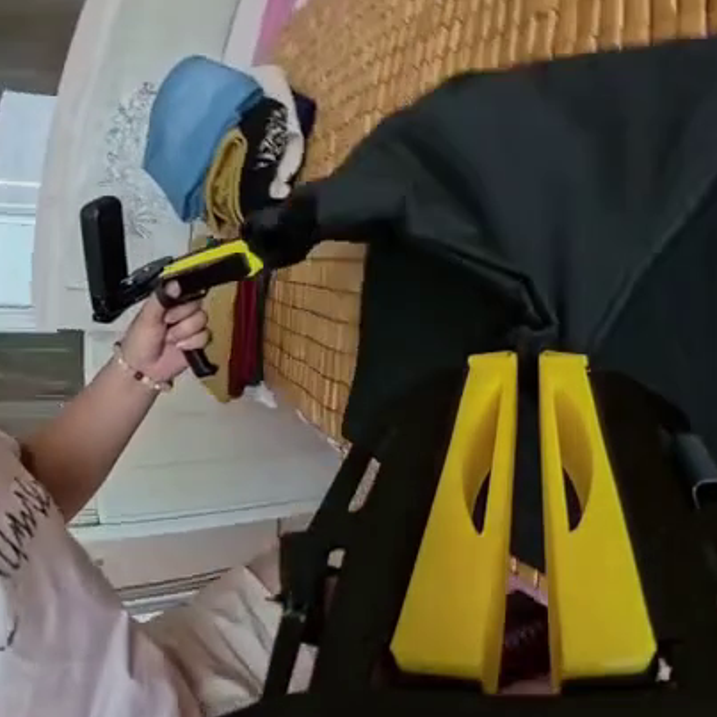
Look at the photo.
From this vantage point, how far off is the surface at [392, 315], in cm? 50.8 cm.
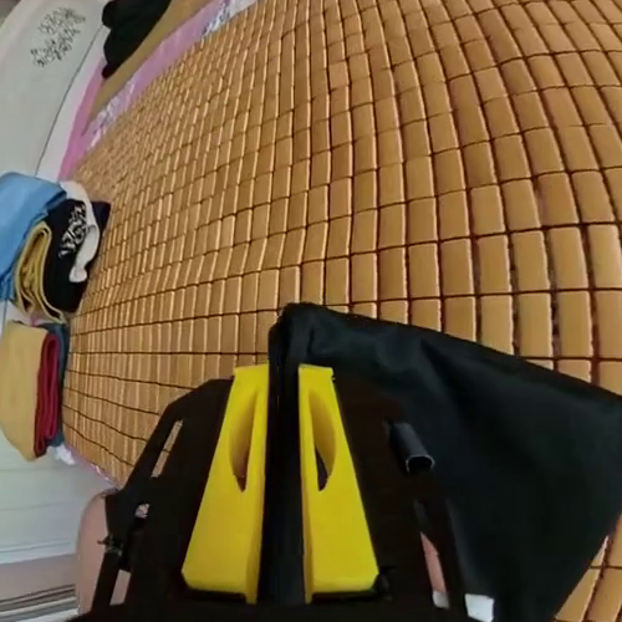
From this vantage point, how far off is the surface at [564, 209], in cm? 20.8 cm.
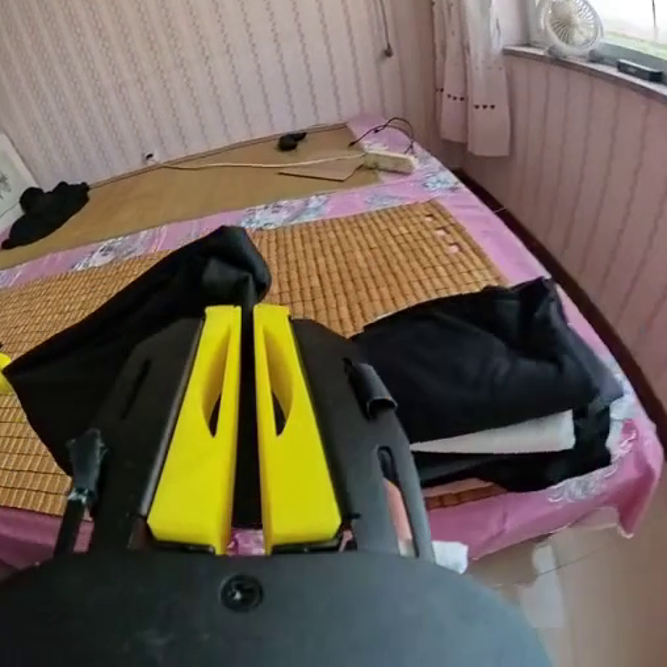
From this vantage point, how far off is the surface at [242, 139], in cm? 185.0 cm.
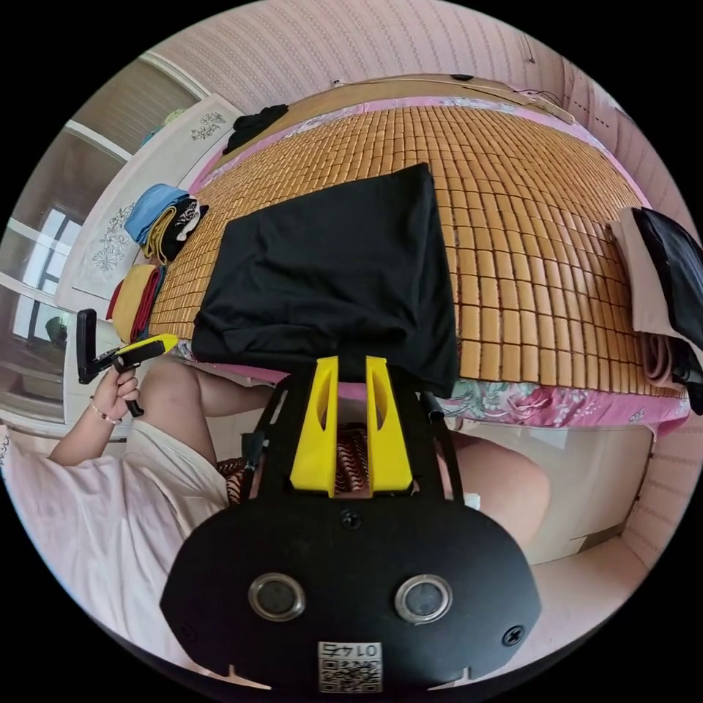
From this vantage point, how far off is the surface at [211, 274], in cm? 37.9 cm.
